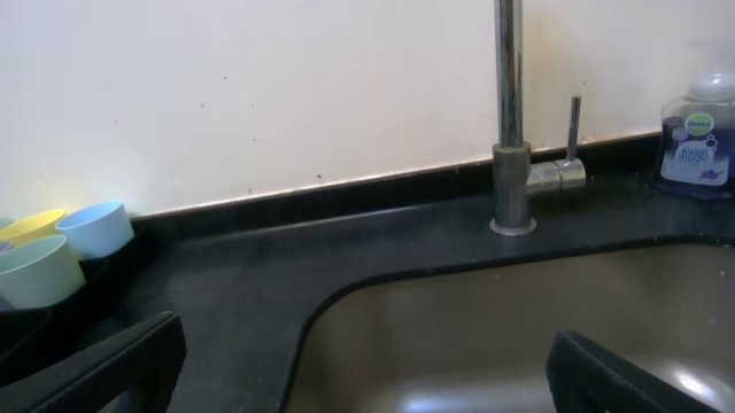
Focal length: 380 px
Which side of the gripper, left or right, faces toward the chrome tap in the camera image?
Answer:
Right
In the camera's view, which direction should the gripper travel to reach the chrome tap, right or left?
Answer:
Right
